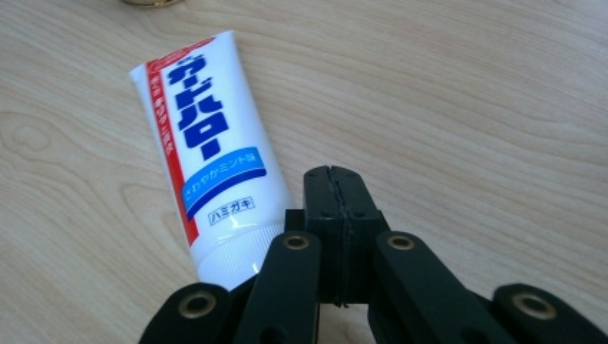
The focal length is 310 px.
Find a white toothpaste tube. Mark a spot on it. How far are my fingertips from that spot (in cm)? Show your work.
Where the fingertips would meet: at (328, 190), depth: about 11.2 cm
White toothpaste tube: at (233, 198), depth: about 12.1 cm
Forward = object depth - fingertip depth = 12.1 - 11.2 = 0.9 cm
Right of the fingertips: about -3.6 cm
Down from the fingertips: about 0.4 cm
Total distance = sqrt(forward^2 + right^2 + down^2) = sqrt(0.9^2 + (-3.6)^2 + 0.4^2) = 3.7 cm
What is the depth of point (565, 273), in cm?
11.9
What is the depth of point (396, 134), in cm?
15.1
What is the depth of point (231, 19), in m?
0.197
